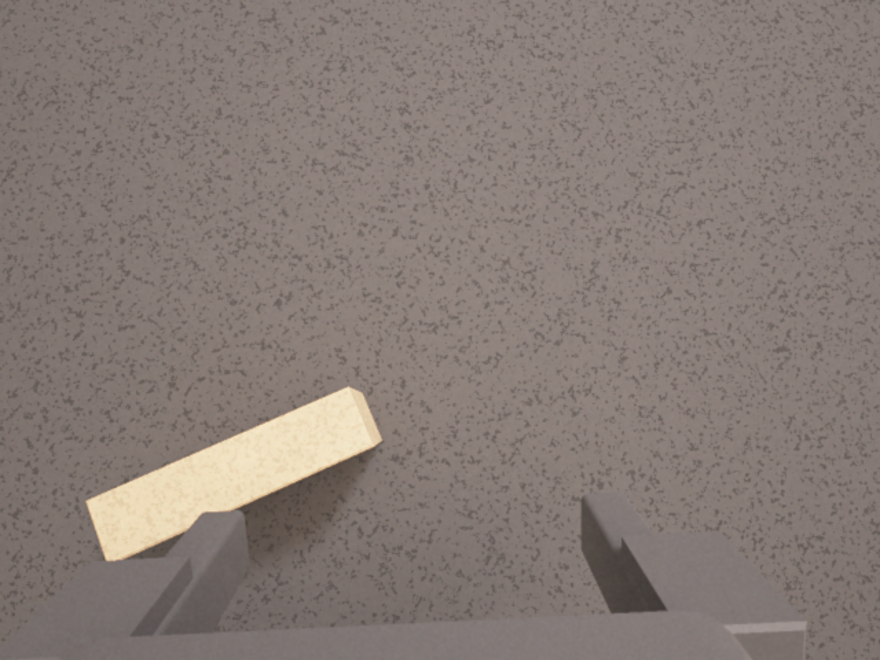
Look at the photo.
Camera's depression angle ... 81°
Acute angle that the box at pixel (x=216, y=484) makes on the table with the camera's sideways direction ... 24°
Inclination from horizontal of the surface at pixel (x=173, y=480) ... 0°
